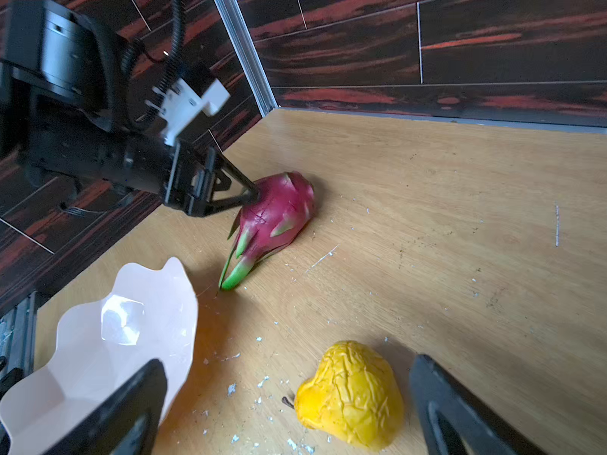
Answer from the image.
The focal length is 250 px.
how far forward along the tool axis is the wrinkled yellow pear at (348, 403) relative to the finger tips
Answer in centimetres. 4.3 cm more.
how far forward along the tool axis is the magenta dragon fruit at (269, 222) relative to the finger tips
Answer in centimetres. 23.5 cm more.
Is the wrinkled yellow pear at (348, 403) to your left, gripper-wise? No
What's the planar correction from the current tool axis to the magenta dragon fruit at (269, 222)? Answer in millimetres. You'd move 21 mm to the left and 55 mm down.
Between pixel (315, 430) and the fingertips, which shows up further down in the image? Pixel (315, 430) is further down in the image.
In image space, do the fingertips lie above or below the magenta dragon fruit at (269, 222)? The fingertips appear below the magenta dragon fruit at (269, 222) in the image.
